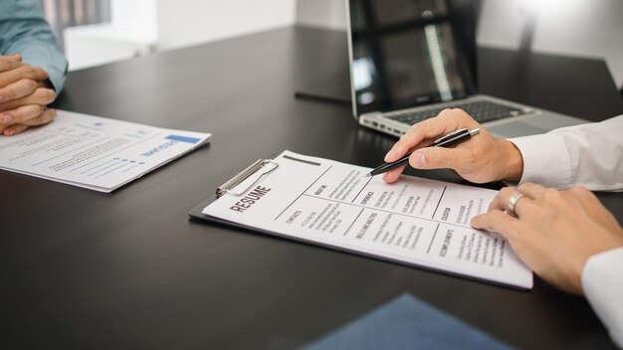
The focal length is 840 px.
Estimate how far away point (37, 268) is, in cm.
59.2
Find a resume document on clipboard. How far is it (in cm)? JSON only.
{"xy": [376, 217], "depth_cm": 66.3}
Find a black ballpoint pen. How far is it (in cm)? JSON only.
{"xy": [437, 143], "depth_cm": 74.3}
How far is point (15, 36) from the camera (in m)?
1.01
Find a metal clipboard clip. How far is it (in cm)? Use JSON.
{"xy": [245, 176], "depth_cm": 71.4}
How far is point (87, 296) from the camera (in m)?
0.57
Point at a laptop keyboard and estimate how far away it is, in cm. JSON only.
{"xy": [469, 107], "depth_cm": 94.1}
